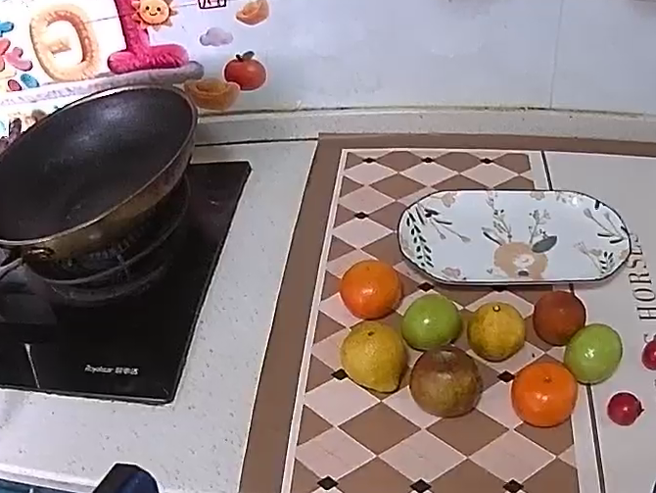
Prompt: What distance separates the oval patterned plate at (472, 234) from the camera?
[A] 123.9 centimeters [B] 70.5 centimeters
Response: [B]

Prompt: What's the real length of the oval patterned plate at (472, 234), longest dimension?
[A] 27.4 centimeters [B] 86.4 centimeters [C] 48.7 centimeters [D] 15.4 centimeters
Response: [A]

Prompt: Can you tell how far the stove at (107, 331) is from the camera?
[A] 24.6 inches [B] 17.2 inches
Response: [A]

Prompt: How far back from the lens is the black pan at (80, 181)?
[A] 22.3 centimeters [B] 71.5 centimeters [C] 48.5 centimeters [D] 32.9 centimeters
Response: [B]

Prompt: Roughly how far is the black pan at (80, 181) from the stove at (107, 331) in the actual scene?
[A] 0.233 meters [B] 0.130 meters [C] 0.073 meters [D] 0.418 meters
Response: [A]

